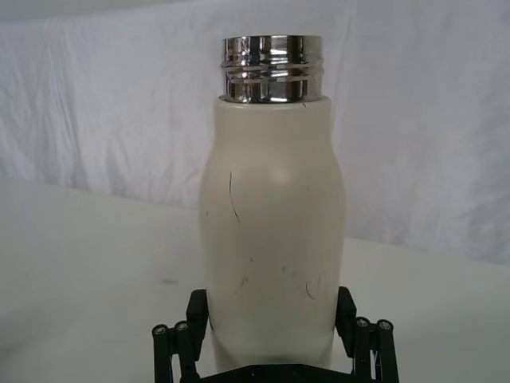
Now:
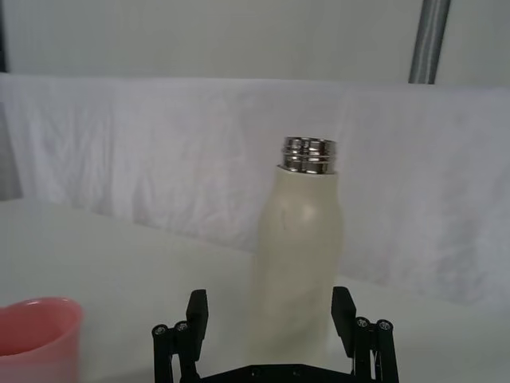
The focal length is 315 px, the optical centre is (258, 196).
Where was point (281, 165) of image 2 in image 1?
[224, 96]
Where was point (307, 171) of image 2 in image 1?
[272, 98]
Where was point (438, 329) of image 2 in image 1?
[477, 302]
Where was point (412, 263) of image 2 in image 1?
[436, 216]
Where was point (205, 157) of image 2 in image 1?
[178, 107]
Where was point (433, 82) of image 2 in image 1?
out of view
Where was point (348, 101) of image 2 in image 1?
[349, 11]
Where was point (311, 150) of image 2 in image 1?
[273, 54]
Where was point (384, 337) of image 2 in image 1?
on the gripper
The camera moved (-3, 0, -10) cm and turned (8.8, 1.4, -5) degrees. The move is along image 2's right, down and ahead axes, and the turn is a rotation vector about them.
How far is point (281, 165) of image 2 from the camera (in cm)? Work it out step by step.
In image 1: (224, 96)
Lens distortion: small
Corrected for the turn = (224, 96) rotated by (-8.8, -1.4, 5) degrees = (224, 144)
Disparity in x = 224 - 281 = -57 px
Pixels from centre = 224 - 258 = -34 px
Depth = (focal length · move right - pixels from centre · move ahead) / disparity = (315 · (-3) - (-34) · (-10)) / (-57) = (-945 - 340) / (-57) = -1285 / (-57) = 22.5 cm
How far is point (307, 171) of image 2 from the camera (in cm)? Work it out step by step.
In image 1: (272, 98)
Lens distortion: small
Corrected for the turn = (272, 98) rotated by (-8.8, -1.4, 5) degrees = (270, 150)
Disparity in x = 270 - 307 = -37 px
Pixels from centre = 270 - 258 = 12 px
Depth = (focal length · move right - pixels from centre · move ahead) / disparity = (315 · (-3) - 12 · (-10)) / (-37) = (-945 - (-120)) / (-37) = -825 / (-37) = 22.3 cm
